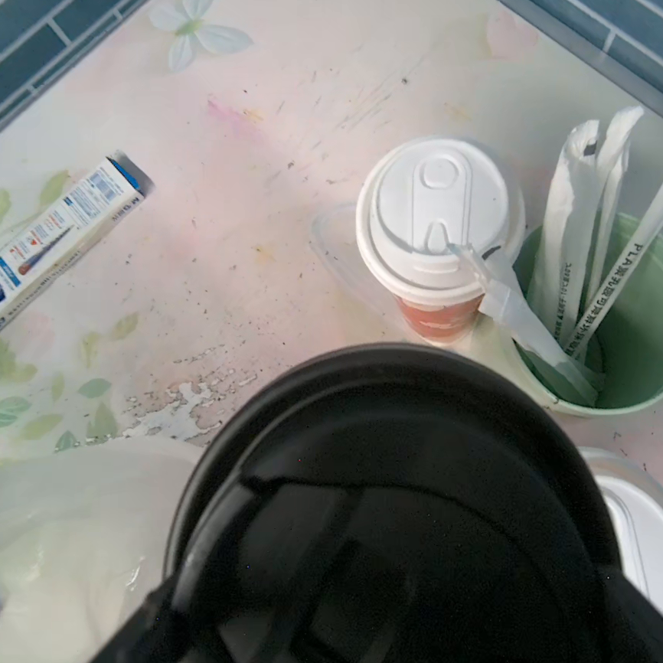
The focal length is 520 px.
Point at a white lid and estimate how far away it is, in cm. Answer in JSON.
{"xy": [658, 553], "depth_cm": 22.1}
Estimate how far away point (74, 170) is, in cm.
49.9
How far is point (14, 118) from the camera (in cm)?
52.9
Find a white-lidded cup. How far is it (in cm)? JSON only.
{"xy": [439, 199], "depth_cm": 26.9}
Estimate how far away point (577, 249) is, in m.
0.290
